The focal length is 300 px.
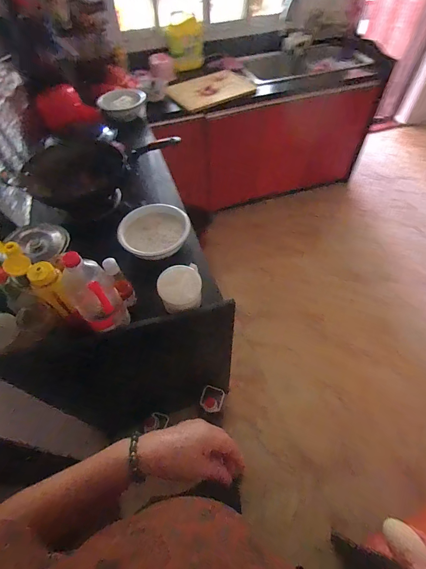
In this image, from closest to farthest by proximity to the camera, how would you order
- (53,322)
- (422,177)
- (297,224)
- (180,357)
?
(53,322), (180,357), (297,224), (422,177)

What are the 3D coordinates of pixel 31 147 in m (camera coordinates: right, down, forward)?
(-0.777, -0.586, 1.268)

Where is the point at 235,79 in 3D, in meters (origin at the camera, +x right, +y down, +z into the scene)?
(0.124, -1.132, 1.632)

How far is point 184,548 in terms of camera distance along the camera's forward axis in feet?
0.837

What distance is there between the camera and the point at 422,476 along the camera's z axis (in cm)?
130.2

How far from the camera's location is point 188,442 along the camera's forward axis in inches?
14.92

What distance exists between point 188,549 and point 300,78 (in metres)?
2.183

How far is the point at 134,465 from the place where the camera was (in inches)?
13.95

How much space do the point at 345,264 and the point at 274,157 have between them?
34.93 inches

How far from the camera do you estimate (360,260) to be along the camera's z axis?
1.966 metres

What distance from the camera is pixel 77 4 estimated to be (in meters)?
1.381

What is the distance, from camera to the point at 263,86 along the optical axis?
1725 mm

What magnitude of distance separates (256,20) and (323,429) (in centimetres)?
224.0

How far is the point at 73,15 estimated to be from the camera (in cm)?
139.2

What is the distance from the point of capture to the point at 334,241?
205.2 centimetres

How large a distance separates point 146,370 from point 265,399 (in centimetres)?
69.8

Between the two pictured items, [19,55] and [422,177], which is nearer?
[19,55]

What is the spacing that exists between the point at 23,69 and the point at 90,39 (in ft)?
1.364

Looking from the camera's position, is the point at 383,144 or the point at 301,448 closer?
the point at 301,448

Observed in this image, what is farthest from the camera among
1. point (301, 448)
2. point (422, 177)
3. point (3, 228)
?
point (422, 177)

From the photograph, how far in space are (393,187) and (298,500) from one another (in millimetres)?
2325

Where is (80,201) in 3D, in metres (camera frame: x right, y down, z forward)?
(-0.490, -0.307, 1.093)

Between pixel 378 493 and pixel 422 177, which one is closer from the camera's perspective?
pixel 378 493
